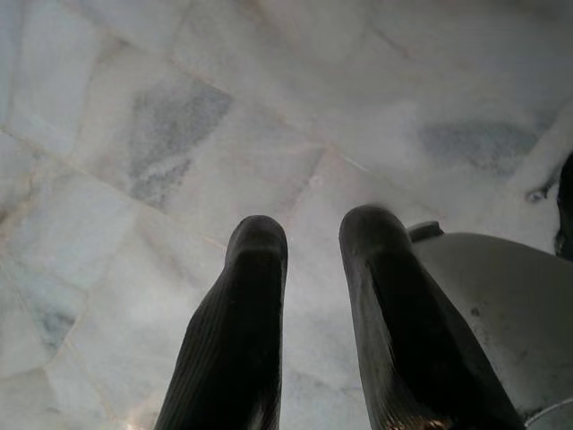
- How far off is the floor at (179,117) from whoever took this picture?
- Approximately 636mm.
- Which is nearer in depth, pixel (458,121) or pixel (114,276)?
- Pixel (458,121).
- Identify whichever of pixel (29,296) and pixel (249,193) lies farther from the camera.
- Pixel (29,296).
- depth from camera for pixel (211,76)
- Approximately 615mm.
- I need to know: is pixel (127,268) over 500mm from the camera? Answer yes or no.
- Yes.
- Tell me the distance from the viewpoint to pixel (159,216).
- Approximately 675mm.
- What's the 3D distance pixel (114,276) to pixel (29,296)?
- Approximately 212mm.
